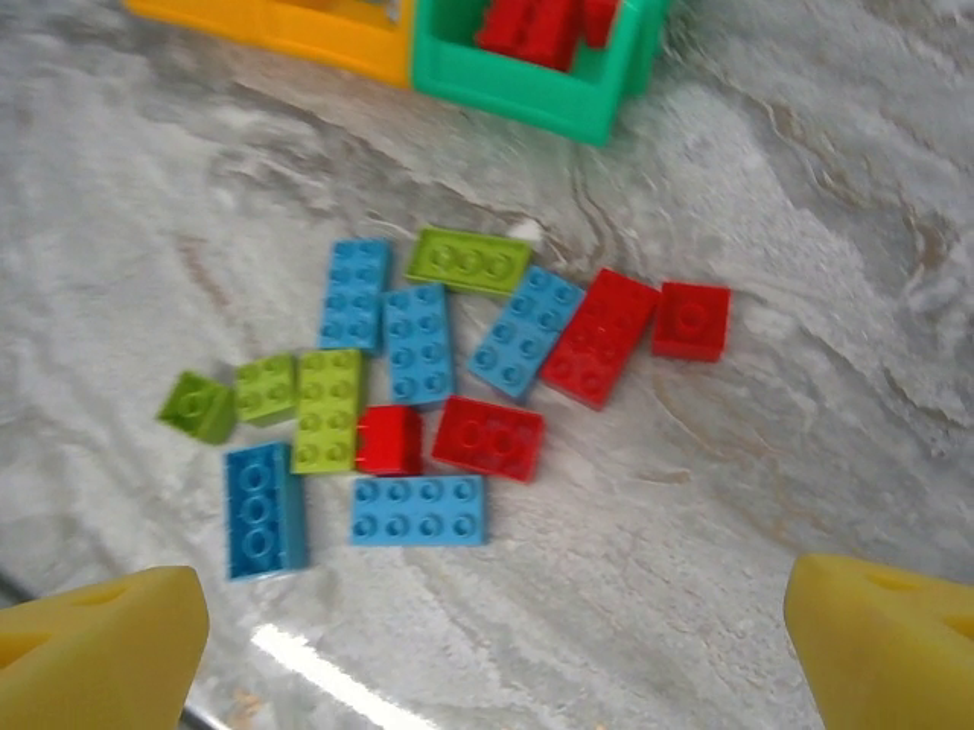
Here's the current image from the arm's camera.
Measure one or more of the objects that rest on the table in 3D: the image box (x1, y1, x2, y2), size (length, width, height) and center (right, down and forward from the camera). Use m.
- blue toy brick: [225, 443, 307, 579], [0.063, 0.037, 0.023], [-0.110, 0.073, 0.301] m
- green toy brick: [236, 353, 297, 426], [0.033, 0.033, 0.022], [-0.115, 0.015, 0.321] m
- green toy brick: [157, 371, 236, 446], [0.033, 0.031, 0.024], [-0.154, 0.024, 0.325] m

